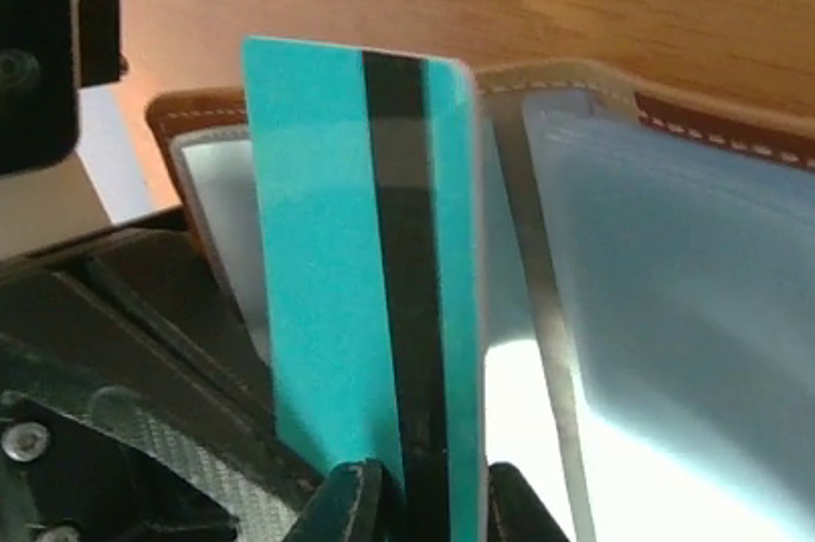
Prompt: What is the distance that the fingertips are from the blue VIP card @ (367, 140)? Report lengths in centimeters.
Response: Something like 4.4 cm.

